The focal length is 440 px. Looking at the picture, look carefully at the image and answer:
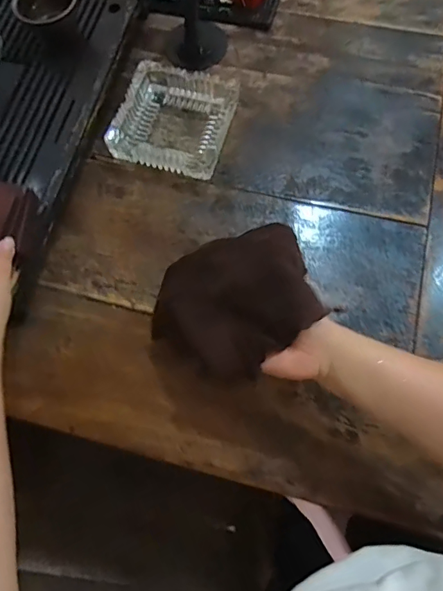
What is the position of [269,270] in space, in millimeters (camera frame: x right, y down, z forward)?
(45, -23, 411)

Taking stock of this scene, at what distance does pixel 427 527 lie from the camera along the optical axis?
465mm

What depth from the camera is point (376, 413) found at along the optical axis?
37.5 centimetres

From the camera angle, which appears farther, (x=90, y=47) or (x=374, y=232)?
(x=90, y=47)

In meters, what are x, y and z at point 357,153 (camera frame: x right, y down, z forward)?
(0.189, -0.196, 0.611)

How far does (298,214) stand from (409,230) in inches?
5.68

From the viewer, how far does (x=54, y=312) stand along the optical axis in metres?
0.553

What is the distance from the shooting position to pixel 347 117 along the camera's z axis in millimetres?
632

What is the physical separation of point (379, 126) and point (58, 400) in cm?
56.2

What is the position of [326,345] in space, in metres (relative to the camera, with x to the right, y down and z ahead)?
(0.092, 0.044, 0.388)

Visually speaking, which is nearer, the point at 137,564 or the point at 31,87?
the point at 31,87

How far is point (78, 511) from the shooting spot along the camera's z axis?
0.767 meters

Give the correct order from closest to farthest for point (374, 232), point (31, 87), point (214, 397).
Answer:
point (214, 397) → point (374, 232) → point (31, 87)

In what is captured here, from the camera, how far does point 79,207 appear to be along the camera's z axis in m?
0.609

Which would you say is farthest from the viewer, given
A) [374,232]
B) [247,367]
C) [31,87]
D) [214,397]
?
[31,87]

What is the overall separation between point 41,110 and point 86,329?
0.322 meters

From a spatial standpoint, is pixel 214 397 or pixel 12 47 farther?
pixel 12 47

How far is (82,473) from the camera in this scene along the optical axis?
789 mm

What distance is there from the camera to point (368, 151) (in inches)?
24.04

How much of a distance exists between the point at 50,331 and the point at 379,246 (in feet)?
1.411

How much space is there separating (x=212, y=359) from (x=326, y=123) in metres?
0.405

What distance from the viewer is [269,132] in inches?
24.63

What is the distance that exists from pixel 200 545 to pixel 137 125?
70.8 centimetres
